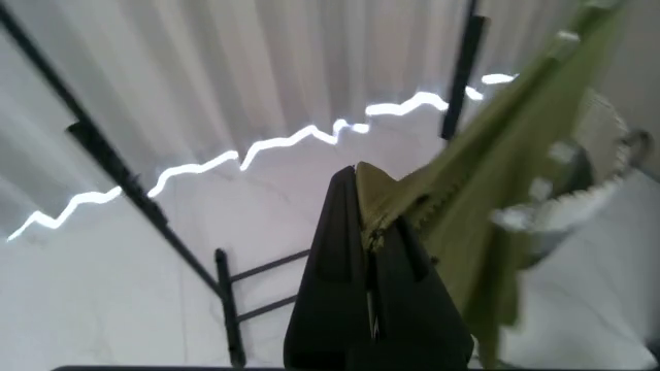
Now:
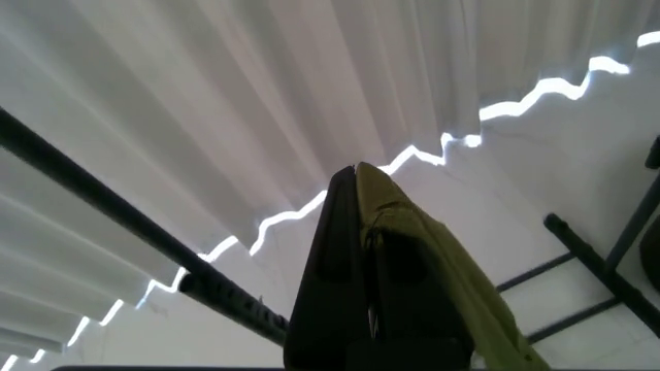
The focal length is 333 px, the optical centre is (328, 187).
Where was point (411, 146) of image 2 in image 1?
[312, 125]
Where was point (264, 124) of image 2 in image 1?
[178, 73]
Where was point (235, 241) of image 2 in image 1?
hidden
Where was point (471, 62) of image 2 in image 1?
[362, 61]
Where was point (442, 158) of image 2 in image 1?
[335, 138]
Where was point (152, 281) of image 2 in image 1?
[35, 213]
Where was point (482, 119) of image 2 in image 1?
[369, 113]
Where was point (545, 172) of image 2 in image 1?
[406, 159]
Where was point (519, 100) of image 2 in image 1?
[400, 104]
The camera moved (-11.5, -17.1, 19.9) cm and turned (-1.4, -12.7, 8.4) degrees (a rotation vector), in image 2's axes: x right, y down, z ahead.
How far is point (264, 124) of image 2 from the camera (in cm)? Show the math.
Same point in image 1: (178, 73)
Lens distortion: small
Corrected for the turn = (178, 73) rotated by (1.4, 12.7, -8.4) degrees = (245, 89)
Disparity in y = 89 - 124 = -35 px
Pixels from centre = 89 - 187 = -98 px
Depth = (focal length * move down - pixels from centre * move ahead) / disparity = (333 * (-17.1) - (-98) * 19.9) / (-35) = (-5694.3 - (-1950.2)) / (-35) = -3744.1 / (-35) = 107.0 cm
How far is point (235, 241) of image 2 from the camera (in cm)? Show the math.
Same point in image 1: hidden, so can't triangulate
Depth ~ 136.5 cm
